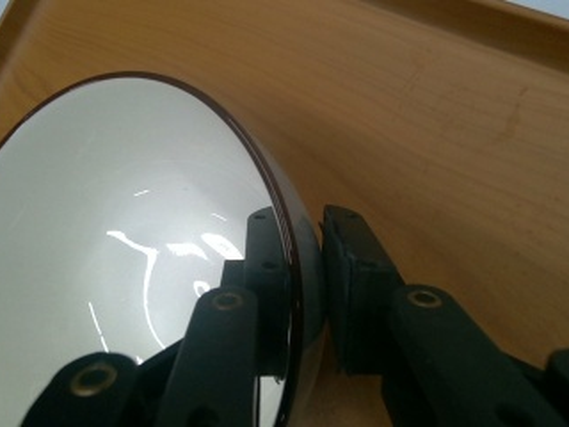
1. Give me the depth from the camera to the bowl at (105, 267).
About 127 millimeters
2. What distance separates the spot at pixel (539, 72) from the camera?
About 121 millimeters
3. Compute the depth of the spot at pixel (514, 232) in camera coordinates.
About 117 millimeters
